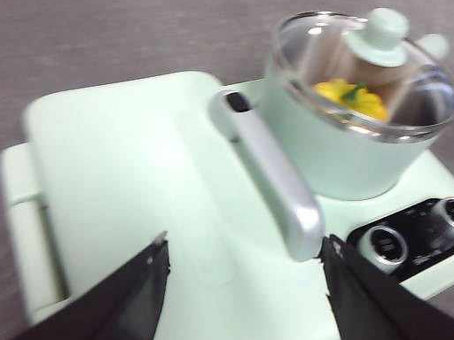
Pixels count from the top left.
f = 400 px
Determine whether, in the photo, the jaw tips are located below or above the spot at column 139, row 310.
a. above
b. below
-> a
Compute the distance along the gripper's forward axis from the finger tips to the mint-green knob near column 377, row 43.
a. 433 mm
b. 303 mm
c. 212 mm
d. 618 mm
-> c
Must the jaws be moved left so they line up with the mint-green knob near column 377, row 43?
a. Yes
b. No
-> b
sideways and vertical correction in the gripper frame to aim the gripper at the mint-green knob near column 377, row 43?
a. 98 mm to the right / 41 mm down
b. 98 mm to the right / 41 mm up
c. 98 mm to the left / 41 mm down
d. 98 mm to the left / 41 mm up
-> b
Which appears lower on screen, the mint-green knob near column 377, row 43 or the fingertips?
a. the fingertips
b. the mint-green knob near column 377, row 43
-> a
